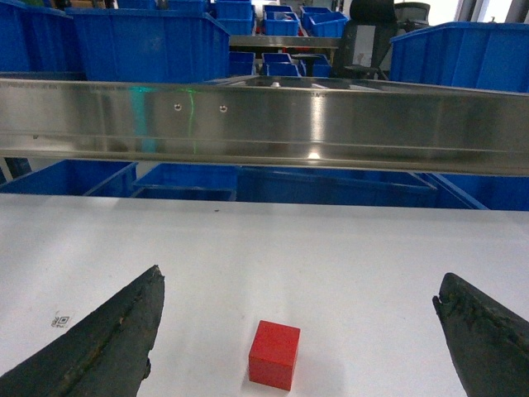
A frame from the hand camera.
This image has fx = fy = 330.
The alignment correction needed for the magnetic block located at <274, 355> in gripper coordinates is 8 mm to the left and 152 mm down.
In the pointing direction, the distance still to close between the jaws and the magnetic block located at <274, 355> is 81 mm.
